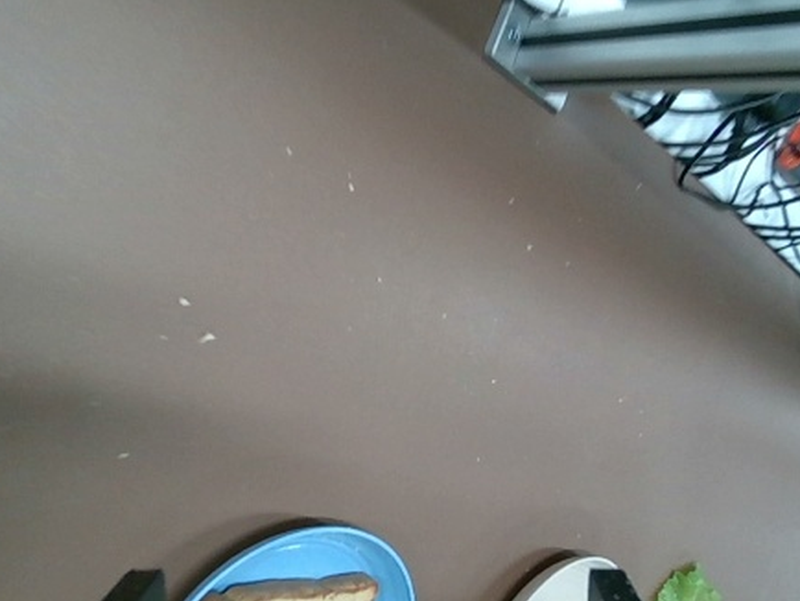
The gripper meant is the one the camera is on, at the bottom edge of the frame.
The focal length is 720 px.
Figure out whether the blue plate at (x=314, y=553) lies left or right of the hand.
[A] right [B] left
B
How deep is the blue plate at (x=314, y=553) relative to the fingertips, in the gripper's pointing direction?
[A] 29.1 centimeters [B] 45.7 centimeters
A
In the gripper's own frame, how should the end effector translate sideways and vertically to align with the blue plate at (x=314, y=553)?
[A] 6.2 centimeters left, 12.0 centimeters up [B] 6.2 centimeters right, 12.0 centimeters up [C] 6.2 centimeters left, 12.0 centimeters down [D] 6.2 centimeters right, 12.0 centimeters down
C
